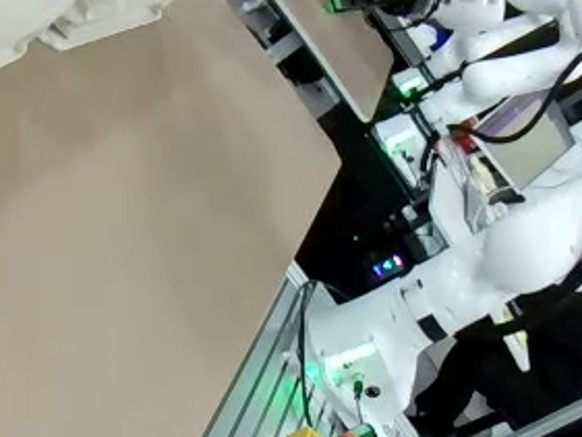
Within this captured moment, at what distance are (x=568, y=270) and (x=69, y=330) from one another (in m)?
0.67

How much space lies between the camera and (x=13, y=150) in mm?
517

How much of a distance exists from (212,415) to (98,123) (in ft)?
0.89

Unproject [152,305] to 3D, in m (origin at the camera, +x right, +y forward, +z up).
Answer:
(-0.104, 0.559, -0.065)

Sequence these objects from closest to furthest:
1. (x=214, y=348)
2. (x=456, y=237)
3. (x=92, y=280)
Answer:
(x=92, y=280)
(x=214, y=348)
(x=456, y=237)

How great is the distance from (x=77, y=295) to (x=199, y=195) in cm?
24.5

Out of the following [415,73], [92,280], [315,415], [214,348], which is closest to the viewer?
[92,280]

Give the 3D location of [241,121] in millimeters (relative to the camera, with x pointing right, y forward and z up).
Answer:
(-59, 919, 120)

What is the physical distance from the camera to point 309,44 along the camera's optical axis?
196.6 centimetres

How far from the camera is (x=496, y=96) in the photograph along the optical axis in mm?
2051

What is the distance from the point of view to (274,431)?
880 millimetres

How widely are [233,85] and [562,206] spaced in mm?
447

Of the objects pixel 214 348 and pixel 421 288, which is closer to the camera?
pixel 214 348

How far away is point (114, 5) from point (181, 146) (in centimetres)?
15.8

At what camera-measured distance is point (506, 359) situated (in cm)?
233.6

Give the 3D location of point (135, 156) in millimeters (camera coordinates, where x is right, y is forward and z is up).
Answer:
(-137, 659, 56)

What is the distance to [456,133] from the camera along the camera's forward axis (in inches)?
112.62

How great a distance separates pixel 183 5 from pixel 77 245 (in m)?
0.55

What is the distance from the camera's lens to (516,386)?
7.456 ft

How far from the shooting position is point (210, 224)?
70.9 cm

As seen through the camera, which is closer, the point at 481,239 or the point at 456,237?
the point at 481,239

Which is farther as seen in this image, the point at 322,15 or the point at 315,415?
the point at 322,15

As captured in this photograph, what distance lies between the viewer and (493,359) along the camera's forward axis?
2.37m
